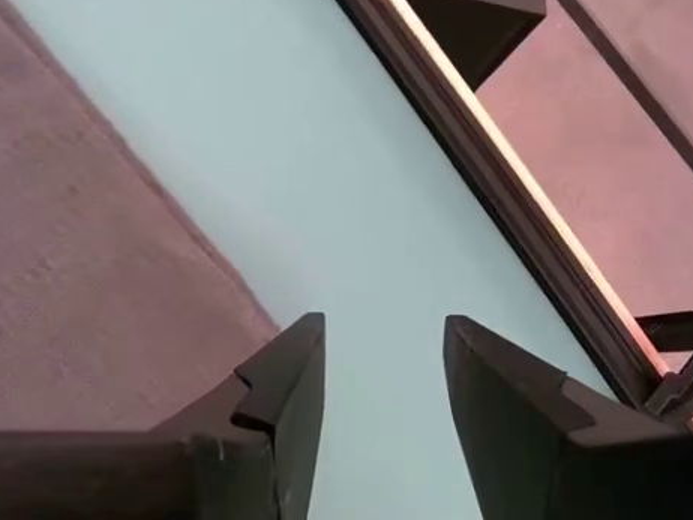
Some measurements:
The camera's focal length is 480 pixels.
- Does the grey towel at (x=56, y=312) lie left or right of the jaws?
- Left
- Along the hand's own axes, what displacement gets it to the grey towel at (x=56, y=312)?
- Left 15.2 centimetres, down 5.7 centimetres, forward 11.7 centimetres
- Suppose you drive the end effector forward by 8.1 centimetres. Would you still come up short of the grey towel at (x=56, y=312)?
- Yes
